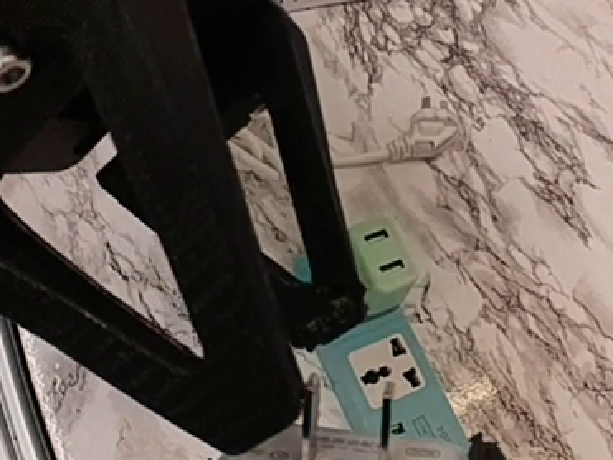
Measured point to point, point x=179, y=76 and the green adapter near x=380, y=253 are 222 millimetres apart.
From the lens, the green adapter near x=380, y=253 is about 282 millimetres away.
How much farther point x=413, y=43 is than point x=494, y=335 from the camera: 112 millimetres.
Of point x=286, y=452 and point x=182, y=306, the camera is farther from point x=182, y=306.
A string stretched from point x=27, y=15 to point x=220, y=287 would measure 43 millimetres.
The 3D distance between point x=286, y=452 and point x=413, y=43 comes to 428 millimetres.
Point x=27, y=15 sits 62 millimetres from the camera.
